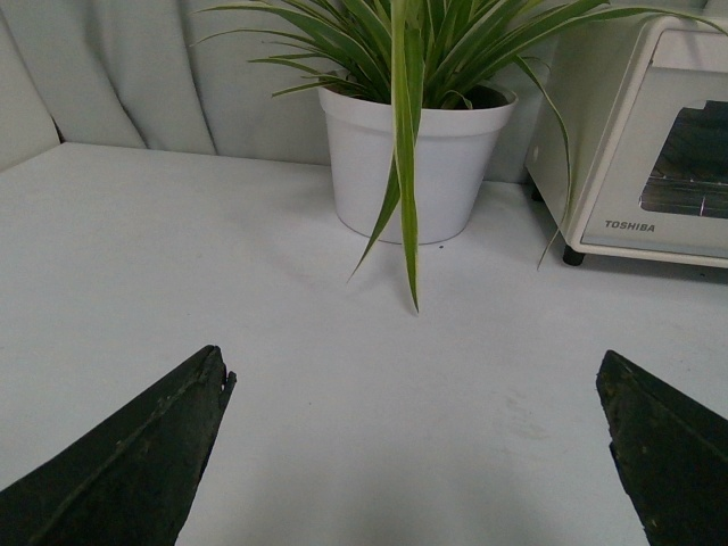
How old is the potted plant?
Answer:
I can't tell the plant's age from a photo.
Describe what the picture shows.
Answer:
A potted plant with long striped leaves stands on a white surface beside a Toshiba toaster oven, with pale grey fabric behind them and two dark gripper fingers in the foreground.
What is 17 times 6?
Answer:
It's 102.
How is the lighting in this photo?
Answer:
The lighting is soft and somewhat dim, with faint shadows on the white surface.
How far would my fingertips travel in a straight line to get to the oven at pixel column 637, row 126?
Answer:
30.9cm from the fingertips.
